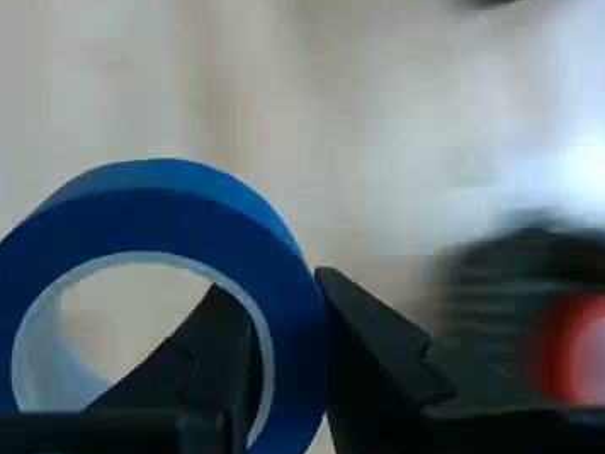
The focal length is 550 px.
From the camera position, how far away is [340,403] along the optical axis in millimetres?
93

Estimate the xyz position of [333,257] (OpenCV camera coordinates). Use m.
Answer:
(0.012, 0.012, 0.220)

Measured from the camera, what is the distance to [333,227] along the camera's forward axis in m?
0.221

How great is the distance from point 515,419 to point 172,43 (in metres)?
0.183

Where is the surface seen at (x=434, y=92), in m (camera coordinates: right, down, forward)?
(0.056, -0.058, 0.246)

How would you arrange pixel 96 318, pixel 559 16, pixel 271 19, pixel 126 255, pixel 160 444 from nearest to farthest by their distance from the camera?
pixel 160 444 < pixel 126 255 < pixel 96 318 < pixel 271 19 < pixel 559 16

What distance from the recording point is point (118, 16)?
191mm

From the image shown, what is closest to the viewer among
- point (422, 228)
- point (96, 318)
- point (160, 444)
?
point (160, 444)

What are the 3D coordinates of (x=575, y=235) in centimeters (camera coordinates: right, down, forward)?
(10.0, 0.3, 21.7)

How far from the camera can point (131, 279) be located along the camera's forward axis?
7.35 inches

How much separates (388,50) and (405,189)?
60 millimetres

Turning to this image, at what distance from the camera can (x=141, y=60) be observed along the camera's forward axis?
0.635 feet

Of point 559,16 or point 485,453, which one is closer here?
point 485,453

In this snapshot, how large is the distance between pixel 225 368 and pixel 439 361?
2.8 centimetres

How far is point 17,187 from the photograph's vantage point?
173 mm

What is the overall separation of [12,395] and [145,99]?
0.426ft

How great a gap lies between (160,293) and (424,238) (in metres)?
0.112

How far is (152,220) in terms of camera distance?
8.1cm

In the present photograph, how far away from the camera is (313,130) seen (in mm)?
220

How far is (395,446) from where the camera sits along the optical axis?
73 mm

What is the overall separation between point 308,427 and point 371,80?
0.170 metres

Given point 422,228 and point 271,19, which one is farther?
point 422,228

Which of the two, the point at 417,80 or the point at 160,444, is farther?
the point at 417,80
